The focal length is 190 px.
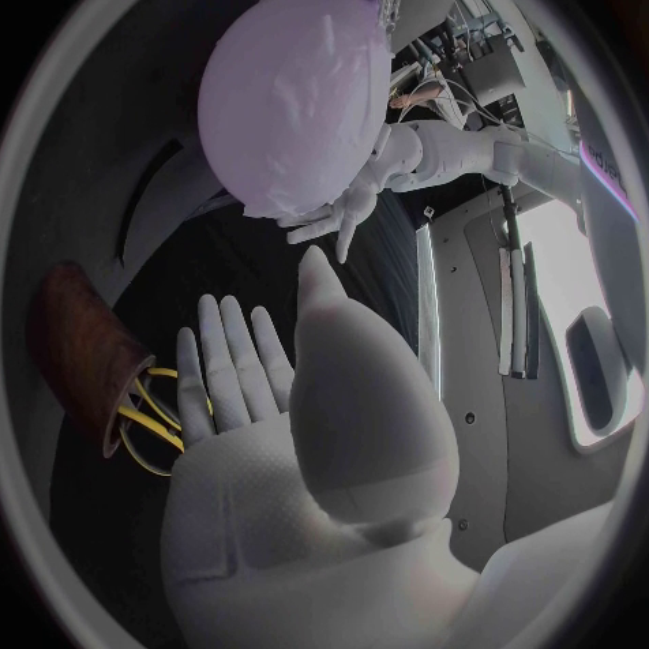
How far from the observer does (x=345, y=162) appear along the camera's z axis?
10.7 cm

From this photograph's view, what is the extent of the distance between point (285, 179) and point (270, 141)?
2.4 centimetres

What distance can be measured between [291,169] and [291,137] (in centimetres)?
1.9

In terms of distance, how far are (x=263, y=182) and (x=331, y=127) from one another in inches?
2.03

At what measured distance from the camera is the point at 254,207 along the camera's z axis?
5.07 inches

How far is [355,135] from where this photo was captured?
0.09 metres

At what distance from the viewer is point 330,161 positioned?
3.96 inches

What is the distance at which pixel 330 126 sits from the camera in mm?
80

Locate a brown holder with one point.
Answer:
[79, 351]

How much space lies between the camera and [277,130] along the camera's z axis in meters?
0.08

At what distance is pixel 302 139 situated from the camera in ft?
0.27

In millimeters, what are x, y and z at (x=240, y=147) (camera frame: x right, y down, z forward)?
(-50, -86, 85)

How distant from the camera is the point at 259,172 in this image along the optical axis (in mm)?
98

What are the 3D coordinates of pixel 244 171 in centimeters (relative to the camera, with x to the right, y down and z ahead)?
(-5.2, -8.1, 9.8)
